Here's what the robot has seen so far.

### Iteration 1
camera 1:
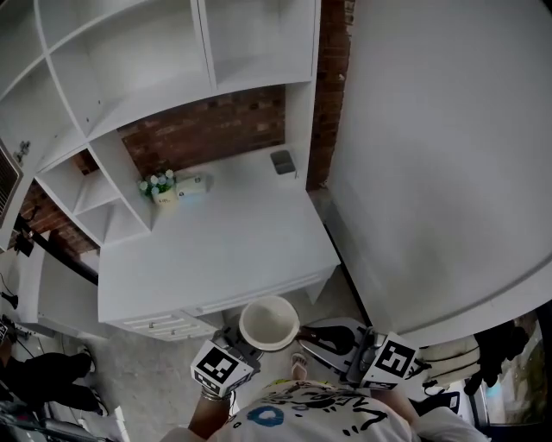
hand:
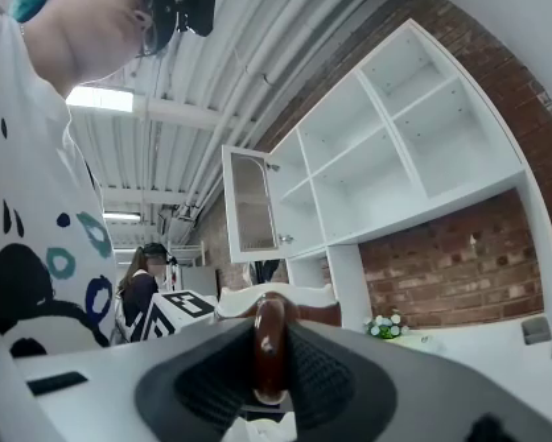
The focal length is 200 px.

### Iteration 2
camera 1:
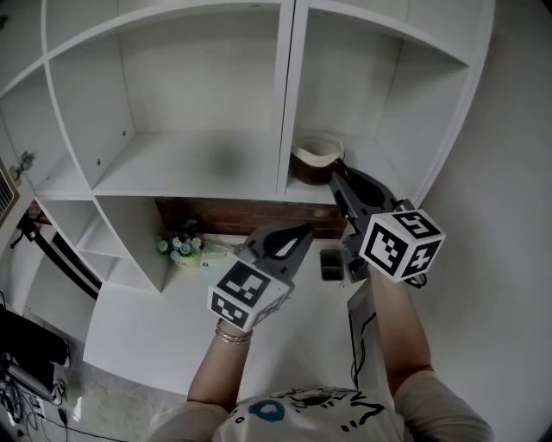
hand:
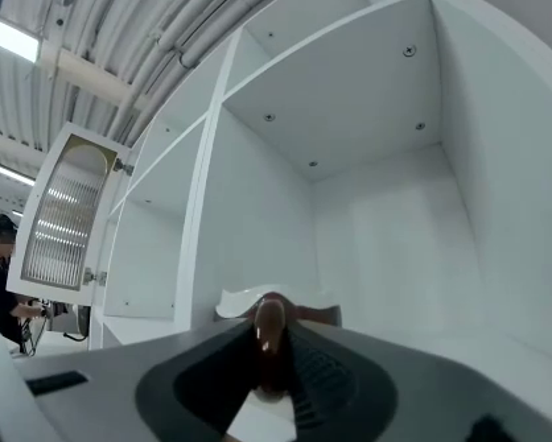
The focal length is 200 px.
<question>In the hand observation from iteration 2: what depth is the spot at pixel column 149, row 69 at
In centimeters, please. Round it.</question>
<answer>roughly 92 cm</answer>
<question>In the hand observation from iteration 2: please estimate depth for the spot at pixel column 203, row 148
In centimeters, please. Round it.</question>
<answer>roughly 21 cm</answer>
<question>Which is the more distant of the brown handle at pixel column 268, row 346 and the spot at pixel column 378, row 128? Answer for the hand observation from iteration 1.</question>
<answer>the spot at pixel column 378, row 128</answer>
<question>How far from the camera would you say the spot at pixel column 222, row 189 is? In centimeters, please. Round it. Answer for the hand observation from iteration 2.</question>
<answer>roughly 20 cm</answer>
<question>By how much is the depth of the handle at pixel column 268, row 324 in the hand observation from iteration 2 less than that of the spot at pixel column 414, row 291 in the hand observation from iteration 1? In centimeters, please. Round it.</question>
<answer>67 cm</answer>
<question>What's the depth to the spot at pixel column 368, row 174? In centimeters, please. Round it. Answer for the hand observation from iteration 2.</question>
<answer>roughly 34 cm</answer>
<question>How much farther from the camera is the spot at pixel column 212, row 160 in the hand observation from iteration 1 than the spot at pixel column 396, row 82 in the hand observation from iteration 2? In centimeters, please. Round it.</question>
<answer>210 cm</answer>
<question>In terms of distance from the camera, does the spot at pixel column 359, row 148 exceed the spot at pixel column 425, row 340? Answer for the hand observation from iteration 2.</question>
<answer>yes</answer>
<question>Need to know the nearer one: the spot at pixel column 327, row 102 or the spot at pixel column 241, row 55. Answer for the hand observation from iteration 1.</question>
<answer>the spot at pixel column 327, row 102</answer>
